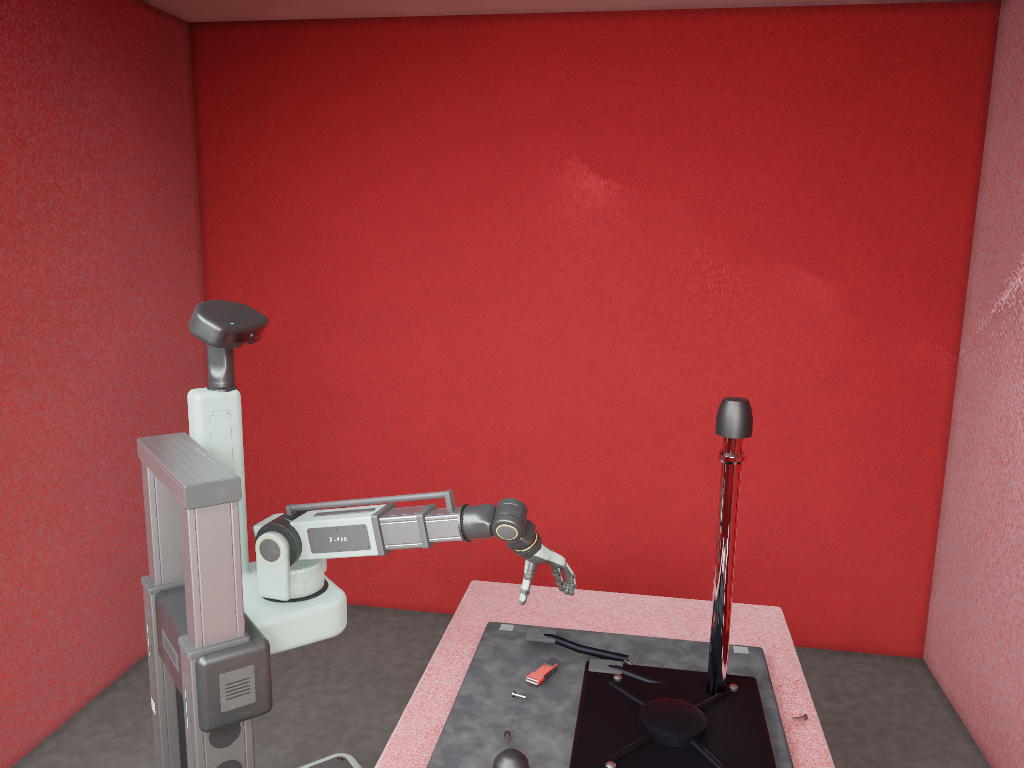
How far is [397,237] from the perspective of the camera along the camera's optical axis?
3.516 m

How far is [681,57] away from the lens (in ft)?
10.485

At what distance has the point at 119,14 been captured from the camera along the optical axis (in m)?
3.048

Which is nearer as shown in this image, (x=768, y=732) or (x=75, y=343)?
(x=768, y=732)

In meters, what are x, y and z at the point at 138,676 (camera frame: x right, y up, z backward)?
(-1.474, -1.154, -3.237)

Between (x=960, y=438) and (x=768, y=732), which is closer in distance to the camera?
(x=768, y=732)

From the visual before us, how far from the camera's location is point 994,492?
2.843 metres

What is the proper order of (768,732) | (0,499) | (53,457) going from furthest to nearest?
1. (53,457)
2. (0,499)
3. (768,732)

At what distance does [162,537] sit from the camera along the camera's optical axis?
6.254ft

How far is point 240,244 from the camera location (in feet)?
11.946

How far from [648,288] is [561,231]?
16.91 inches

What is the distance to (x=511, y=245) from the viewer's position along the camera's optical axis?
3440 millimetres

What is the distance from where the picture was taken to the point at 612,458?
353.5 cm

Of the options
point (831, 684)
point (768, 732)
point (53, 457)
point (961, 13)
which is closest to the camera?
point (768, 732)

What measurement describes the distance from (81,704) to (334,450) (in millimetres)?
1377

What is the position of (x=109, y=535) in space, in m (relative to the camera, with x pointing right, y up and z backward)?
(-1.536, -0.578, -3.132)

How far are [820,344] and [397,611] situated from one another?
2.212m

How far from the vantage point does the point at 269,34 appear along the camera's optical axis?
135.78 inches

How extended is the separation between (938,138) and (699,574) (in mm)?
1982

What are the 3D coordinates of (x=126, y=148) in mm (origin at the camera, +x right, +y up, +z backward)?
(-1468, 897, -3124)

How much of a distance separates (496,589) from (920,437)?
6.356 ft

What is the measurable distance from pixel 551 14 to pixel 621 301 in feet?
3.838
